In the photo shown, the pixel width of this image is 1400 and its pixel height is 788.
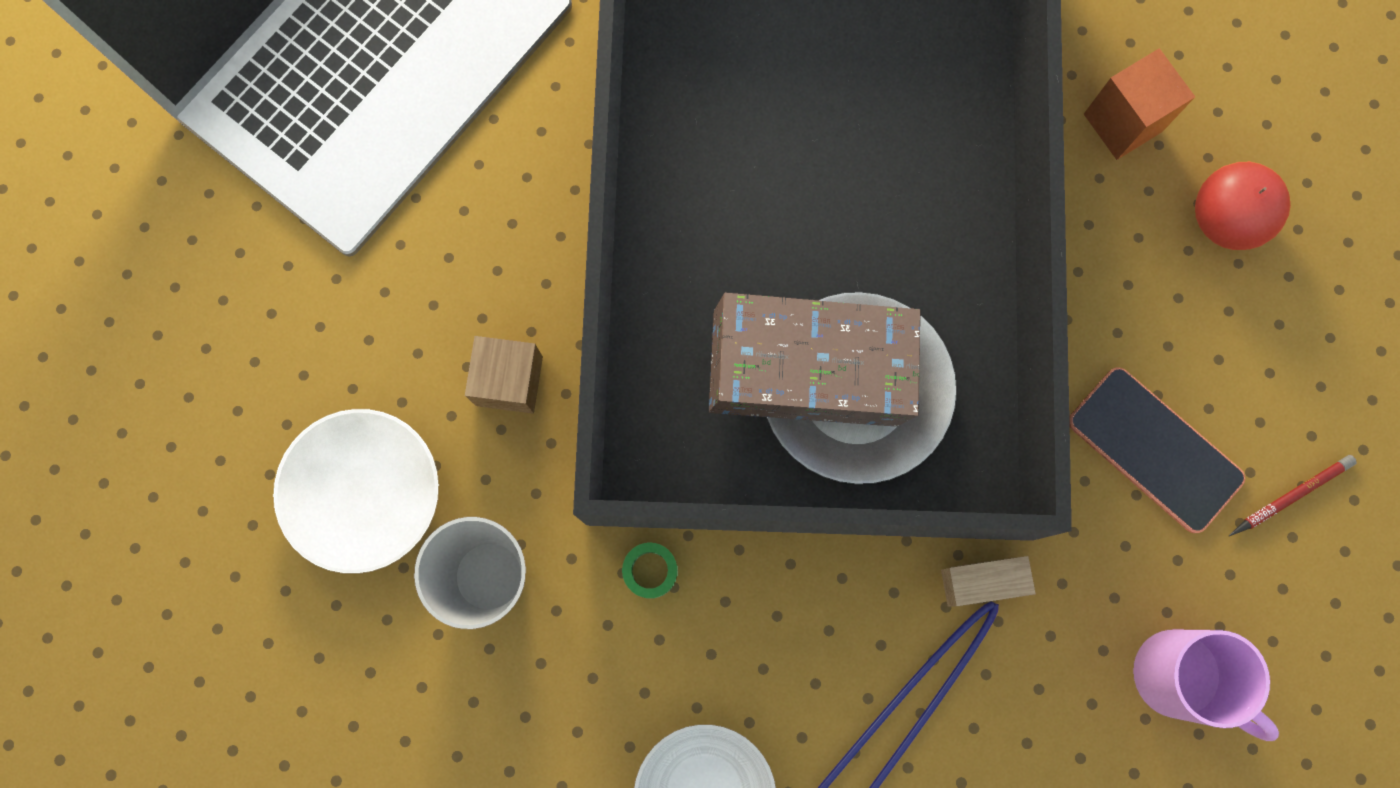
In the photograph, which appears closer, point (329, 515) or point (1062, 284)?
point (1062, 284)

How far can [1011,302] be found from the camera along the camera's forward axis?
3.755 feet

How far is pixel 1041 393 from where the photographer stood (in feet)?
3.44

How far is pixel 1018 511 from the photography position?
1110 mm

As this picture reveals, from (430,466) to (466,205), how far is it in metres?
0.25

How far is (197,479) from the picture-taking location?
1120mm

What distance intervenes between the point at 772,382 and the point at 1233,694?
1.544 feet

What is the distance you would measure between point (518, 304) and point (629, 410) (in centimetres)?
14.5

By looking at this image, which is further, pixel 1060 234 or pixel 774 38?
pixel 774 38

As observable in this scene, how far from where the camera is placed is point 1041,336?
105.4 centimetres

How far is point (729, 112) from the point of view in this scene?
1179 millimetres

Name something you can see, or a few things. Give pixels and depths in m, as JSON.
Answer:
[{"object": "block", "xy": [988, 581], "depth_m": 1.062}]

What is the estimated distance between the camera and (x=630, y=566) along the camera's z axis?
108.6cm

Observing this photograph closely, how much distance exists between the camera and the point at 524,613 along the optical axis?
1.10m

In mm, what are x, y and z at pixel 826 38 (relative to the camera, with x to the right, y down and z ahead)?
(122, -343, 1192)

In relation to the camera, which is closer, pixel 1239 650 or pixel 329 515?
pixel 1239 650

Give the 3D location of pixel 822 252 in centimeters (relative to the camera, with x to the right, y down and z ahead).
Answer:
(11.4, -13.2, 115.4)

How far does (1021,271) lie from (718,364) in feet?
0.99
